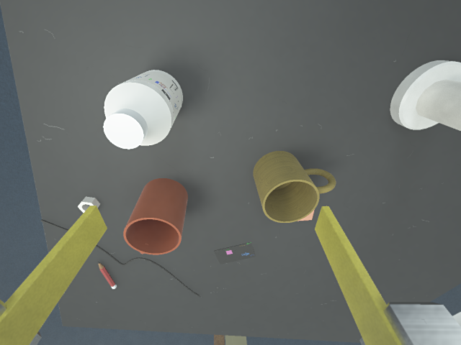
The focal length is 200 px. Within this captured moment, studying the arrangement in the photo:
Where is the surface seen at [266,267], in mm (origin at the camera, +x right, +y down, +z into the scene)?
(90, 235, 504)

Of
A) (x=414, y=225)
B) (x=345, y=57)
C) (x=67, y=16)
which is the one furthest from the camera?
(x=414, y=225)

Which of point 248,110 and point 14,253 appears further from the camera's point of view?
point 14,253

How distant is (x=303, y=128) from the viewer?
0.310 metres

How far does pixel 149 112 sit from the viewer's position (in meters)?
0.178

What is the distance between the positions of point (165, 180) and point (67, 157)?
14.6 cm

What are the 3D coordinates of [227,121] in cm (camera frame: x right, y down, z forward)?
(-0.4, -7.4, 29.5)

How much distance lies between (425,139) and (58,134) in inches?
22.22

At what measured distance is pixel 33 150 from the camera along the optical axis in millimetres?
299

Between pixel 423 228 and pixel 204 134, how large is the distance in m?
0.531

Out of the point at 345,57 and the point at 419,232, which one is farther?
the point at 419,232

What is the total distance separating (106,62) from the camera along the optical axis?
24.6 cm

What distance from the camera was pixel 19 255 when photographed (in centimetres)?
173.6

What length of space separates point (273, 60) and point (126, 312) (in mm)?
714

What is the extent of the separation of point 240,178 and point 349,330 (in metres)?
0.840

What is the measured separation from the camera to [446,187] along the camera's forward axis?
1.300 ft

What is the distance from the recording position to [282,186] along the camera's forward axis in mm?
362

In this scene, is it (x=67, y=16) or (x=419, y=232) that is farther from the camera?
(x=419, y=232)

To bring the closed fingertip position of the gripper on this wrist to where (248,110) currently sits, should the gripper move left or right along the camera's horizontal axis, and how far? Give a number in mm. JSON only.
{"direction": "right", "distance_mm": 35}

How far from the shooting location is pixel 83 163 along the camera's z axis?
12.44 inches

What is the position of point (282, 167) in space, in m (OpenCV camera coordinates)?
(0.073, -0.007, 0.285)

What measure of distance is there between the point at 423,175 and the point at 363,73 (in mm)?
247

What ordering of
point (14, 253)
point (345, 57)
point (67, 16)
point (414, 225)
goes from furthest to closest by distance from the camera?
point (14, 253) → point (414, 225) → point (345, 57) → point (67, 16)

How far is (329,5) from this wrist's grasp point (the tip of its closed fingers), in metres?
0.278

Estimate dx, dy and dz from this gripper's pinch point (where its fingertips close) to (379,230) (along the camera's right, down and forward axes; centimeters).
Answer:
(34.1, 11.1, 36.5)

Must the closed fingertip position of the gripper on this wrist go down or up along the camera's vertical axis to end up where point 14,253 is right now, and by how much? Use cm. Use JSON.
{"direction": "down", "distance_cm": 66.2}

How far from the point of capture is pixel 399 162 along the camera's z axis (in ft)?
1.170
